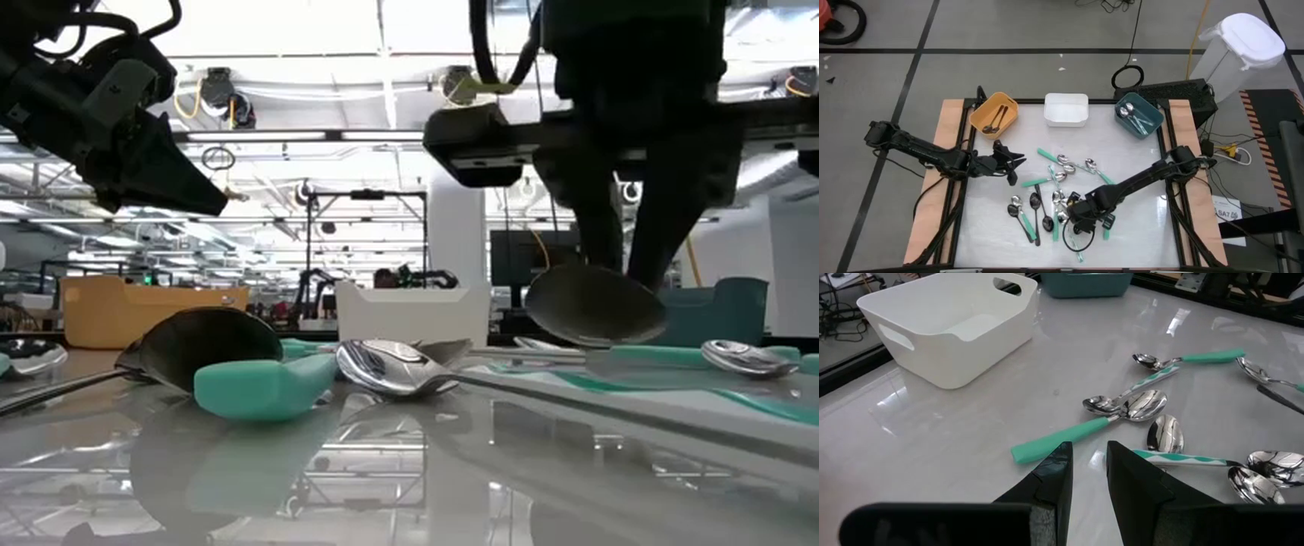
Looking at this frame, how far are the fingertips from the mint-green-handled spoon at (1084, 425), in mm? Answer in a sentence.
=> The fingertips are 158mm from the mint-green-handled spoon at (1084, 425).
